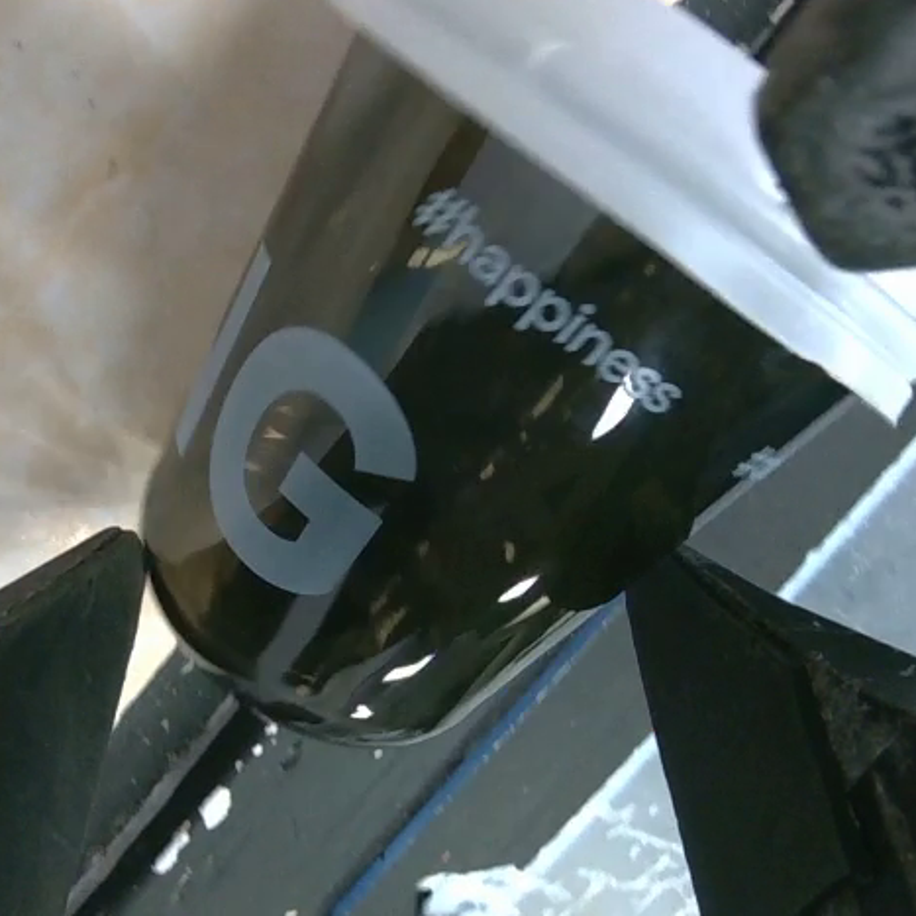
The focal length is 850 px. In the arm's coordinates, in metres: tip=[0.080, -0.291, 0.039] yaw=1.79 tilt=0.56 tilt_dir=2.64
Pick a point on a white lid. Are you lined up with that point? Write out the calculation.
White lid: pixel (583, 67)
Where the gripper would land: (380, 555)
Error right in the image ≈ 0.002 m
Error up in the image ≈ 0.079 m
Image right, in the arm's axes = (cos(yaw), sin(yaw)) = (cos(1.79), sin(1.79)) = (-0.217, 0.976)
Image up, in the arm's axes = (-sin(yaw), cos(yaw)) = (-0.976, -0.217)
Move = error right × image right + error up × image up = 0.002 × (-0.217, 0.976) + 0.079 × (-0.976, -0.217) = (-0.078, -0.015) m
Goal = tip + move = (0.080, -0.291) + (-0.078, -0.015) = (0.002, -0.306) m
Distance to move = √((-0.078)² + (-0.015)²) = 0.079 m
Lined up (within 0.02 m)? 0.079 ≥ 0.02, so no
